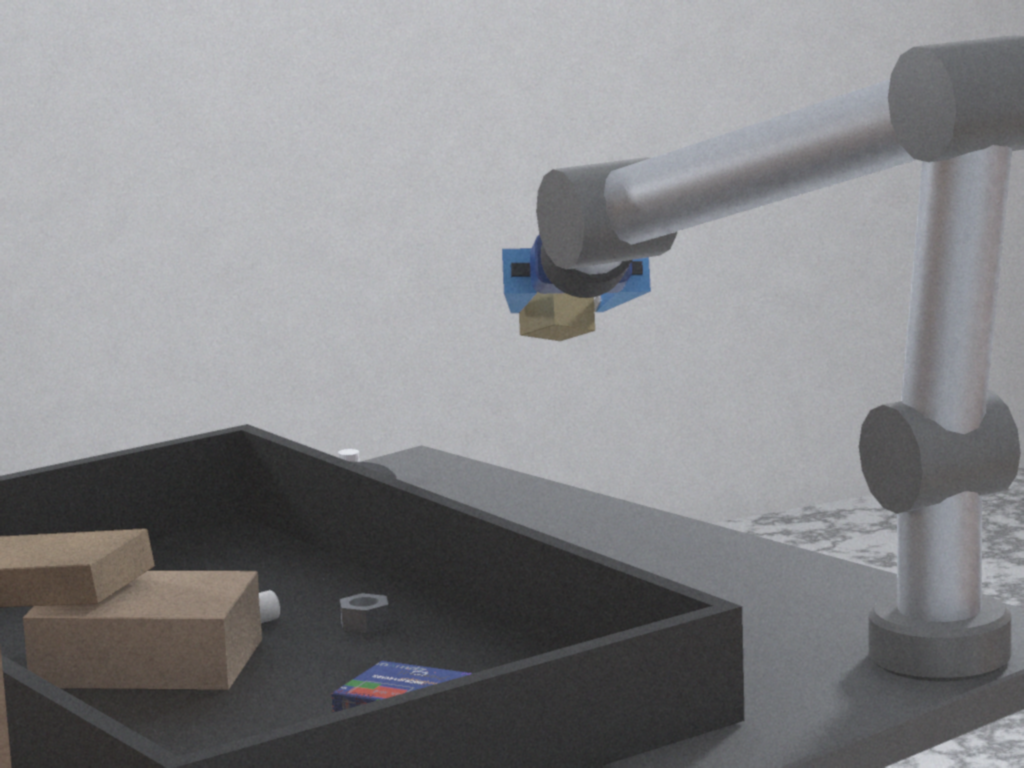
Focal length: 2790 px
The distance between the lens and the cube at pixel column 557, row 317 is 221 centimetres.
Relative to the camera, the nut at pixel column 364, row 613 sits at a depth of 191 centimetres.
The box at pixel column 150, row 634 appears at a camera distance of 181 centimetres.
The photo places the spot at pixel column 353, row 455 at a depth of 228 centimetres.
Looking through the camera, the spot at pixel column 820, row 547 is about 506 centimetres away.
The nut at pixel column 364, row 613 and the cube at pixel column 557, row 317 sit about 40 centimetres from each other.
